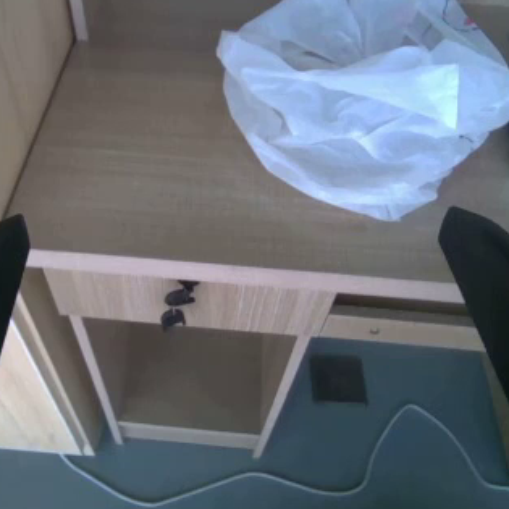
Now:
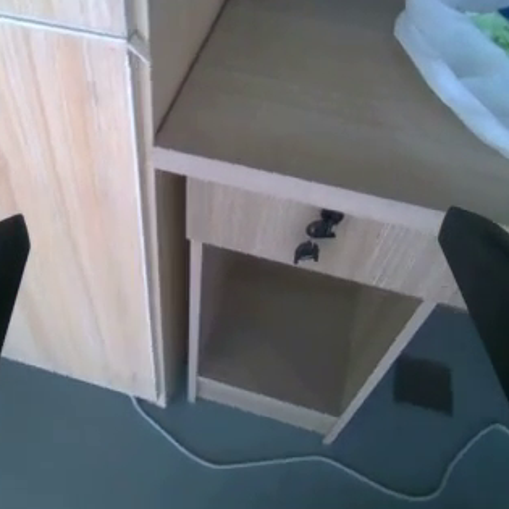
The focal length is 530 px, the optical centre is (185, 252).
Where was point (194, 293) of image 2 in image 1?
[88, 356]
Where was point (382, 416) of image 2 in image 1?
[304, 419]
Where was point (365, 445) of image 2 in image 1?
[293, 451]
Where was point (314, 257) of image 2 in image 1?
[181, 321]
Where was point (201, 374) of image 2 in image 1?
[121, 419]
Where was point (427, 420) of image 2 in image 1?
[346, 415]
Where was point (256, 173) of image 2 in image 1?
[103, 258]
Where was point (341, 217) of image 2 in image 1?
[197, 283]
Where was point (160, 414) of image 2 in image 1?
[90, 463]
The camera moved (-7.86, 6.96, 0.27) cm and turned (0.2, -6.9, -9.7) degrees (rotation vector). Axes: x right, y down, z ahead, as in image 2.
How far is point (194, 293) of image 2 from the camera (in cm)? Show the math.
In image 1: (88, 356)
Lens distortion: small
With the camera's turn undone = (88, 356) rotated by (-0.2, 6.9, 9.7) degrees = (137, 344)
Shift in x = 137 - 194 = -57 px
Pixels from centre = 137 - 185 = -48 px
Depth = (focal length * move right - pixels from centre * move ahead) / shift = (530 * (-7.86) - (-48) * 0.27) / (-57) = (-4165.8 - (-12.96)) / (-57) = -4152.84 / (-57) = 72.9 cm
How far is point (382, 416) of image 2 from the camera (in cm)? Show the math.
In image 1: (304, 419)
Lens distortion: small
With the camera's turn undone = (304, 419) rotated by (-0.2, 6.9, 9.7) degrees = (342, 450)
Shift in x = 342 - 382 = -40 px
Pixels from centre = 342 - 185 = 157 px
Depth = (focal length * move right - pixels from centre * move ahead) / shift = (530 * (-7.86) - 157 * 0.27) / (-40) = (-4165.8 - 42.39) / (-40) = -4208.19 / (-40) = 105.2 cm
